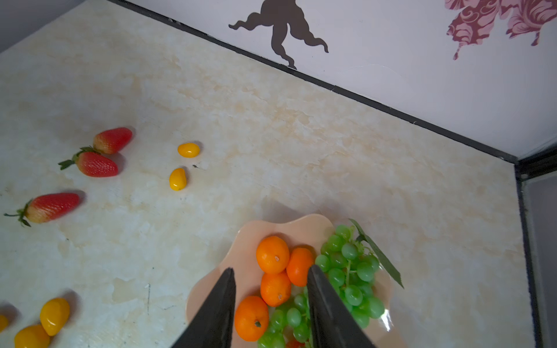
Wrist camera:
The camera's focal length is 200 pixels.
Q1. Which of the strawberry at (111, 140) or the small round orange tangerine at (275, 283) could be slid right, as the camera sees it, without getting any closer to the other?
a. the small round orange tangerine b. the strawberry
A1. a.

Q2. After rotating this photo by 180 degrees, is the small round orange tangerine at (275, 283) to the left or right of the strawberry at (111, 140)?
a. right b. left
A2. b.

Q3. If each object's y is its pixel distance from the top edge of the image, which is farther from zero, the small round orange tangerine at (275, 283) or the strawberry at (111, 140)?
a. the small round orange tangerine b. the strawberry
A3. a.

